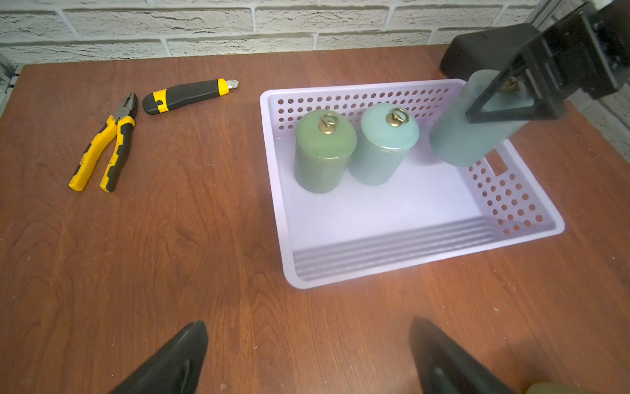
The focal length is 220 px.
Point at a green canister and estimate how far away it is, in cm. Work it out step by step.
Pixel: (325, 132)
Edges: (323, 192), (327, 110)
Size in pixels = sqrt((327 - 323)**2 + (192 - 110)**2) = 82 px
Physical size ~ 10.9 cm
Depth = focal length * physical size / size in pixels = 220 * 10.9 / 82 = 29.2 cm
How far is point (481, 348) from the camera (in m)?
0.276
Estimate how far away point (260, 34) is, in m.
0.476
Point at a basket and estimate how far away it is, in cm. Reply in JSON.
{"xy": [451, 211], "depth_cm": 35.0}
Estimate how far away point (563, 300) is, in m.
0.311
